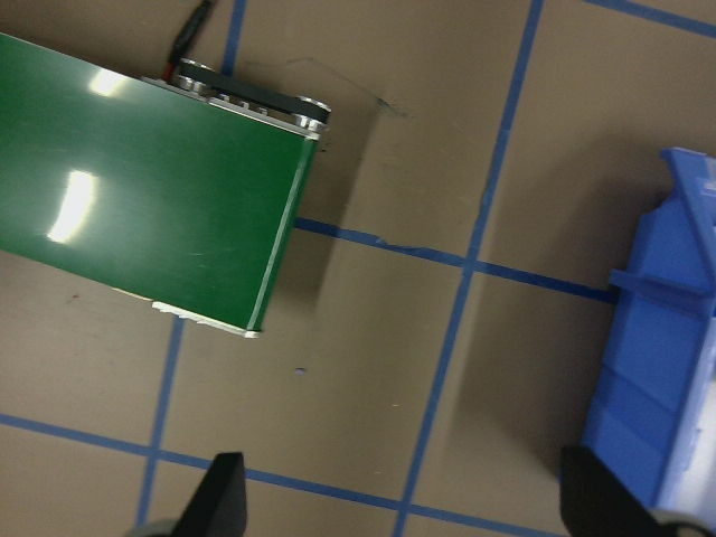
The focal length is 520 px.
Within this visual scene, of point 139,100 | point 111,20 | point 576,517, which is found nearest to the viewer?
point 576,517

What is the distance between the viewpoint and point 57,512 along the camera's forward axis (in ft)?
1.61

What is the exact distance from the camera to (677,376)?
0.36 m

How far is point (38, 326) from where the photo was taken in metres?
0.46

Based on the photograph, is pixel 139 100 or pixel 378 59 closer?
pixel 139 100

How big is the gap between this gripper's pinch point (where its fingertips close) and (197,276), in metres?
0.27

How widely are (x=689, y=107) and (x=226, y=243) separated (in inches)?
15.97

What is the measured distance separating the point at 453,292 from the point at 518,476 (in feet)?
0.62

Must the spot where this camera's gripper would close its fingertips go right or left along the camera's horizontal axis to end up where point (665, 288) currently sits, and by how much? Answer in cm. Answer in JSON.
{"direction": "right", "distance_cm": 21.3}

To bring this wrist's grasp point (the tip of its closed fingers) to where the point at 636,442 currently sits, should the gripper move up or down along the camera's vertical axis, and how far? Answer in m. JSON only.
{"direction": "down", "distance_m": 0.077}

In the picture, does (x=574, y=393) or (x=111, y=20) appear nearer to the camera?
(x=111, y=20)

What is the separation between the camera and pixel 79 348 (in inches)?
18.33

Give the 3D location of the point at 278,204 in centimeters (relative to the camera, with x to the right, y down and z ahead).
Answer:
(-6.4, -4.5, 38.0)

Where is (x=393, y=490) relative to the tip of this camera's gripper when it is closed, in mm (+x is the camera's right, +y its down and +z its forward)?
(16, 155, 332)

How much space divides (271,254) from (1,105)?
219mm

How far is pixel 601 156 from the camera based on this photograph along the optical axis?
0.45m

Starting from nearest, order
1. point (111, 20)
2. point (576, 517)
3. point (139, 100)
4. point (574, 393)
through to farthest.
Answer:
point (576, 517)
point (139, 100)
point (111, 20)
point (574, 393)

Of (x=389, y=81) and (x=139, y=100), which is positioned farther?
(x=389, y=81)

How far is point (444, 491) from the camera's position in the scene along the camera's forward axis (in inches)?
19.39

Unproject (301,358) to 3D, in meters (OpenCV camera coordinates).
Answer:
(-0.058, 0.085, 0.471)

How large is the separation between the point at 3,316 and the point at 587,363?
0.53 metres

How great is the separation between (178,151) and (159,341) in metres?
0.18

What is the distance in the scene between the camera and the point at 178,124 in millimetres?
370

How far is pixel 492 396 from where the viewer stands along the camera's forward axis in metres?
0.48

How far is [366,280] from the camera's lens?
0.46m

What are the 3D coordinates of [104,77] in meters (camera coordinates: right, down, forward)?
(-0.184, -0.133, 0.365)

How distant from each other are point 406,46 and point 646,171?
23.5 centimetres
